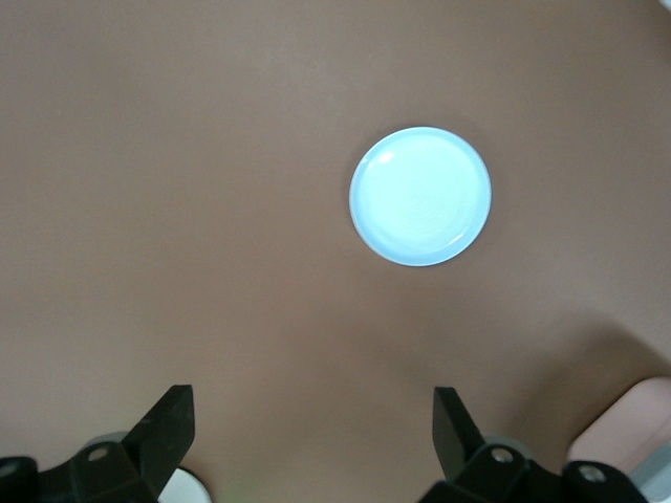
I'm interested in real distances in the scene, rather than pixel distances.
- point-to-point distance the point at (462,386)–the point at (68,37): 76.8cm
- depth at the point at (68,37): 58.1cm
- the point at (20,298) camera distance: 65.9cm
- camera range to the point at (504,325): 58.1cm
